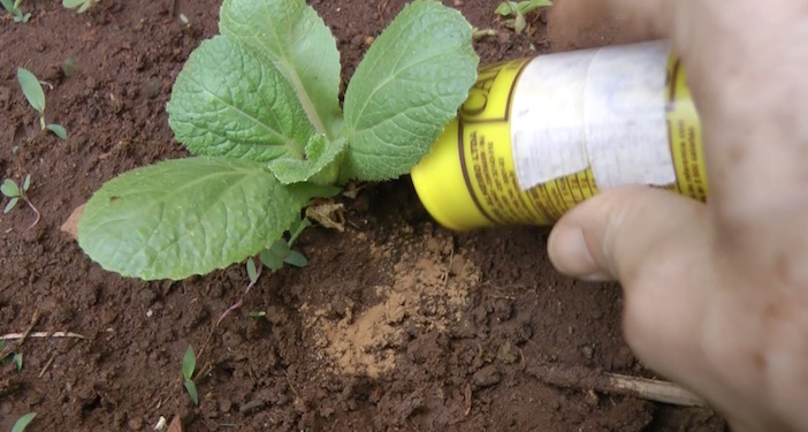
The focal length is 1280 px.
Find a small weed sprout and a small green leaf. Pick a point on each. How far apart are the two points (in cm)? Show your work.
Small weed sprout: at (37, 100), depth ≈ 39.8 cm
Small green leaf: at (189, 217), depth ≈ 34.3 cm
Difference across the image ≈ 6.7 cm
Depth difference = 39.8 − 34.3 = 5.5 cm
Distance = √(difference across the image² + depth difference²) = √(6.7² + 5.5²) = 8.7 cm
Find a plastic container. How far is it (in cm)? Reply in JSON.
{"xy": [564, 136], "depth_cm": 31.9}
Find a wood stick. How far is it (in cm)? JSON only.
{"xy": [617, 384], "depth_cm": 36.0}
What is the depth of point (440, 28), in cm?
34.6
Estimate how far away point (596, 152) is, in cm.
31.5
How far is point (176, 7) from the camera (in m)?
0.418
